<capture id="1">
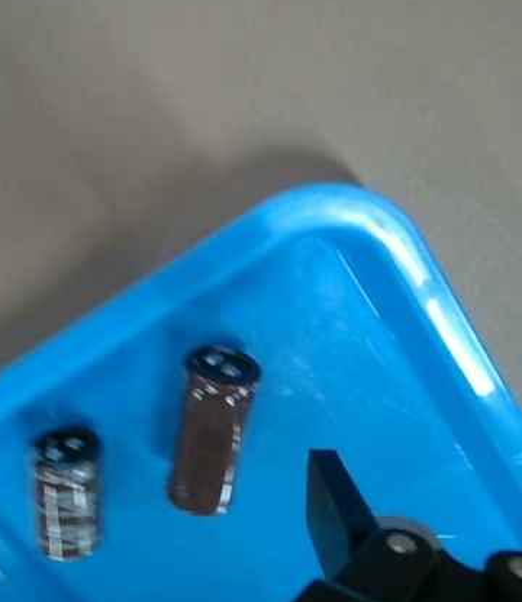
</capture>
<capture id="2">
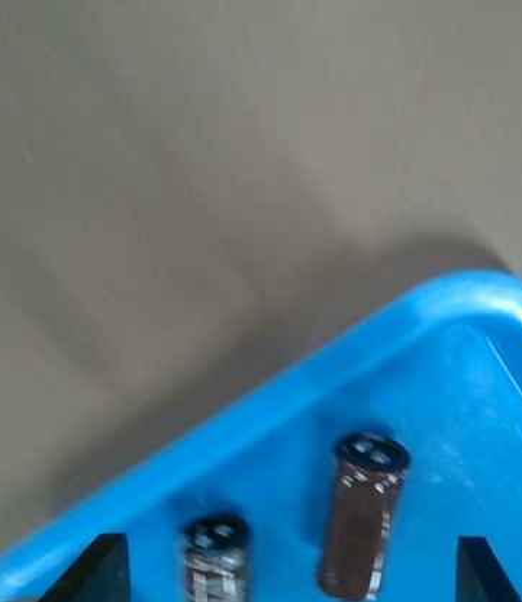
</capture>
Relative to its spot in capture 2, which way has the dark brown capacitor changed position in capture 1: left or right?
Left
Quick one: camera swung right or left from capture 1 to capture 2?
Left
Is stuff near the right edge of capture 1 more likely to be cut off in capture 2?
Yes
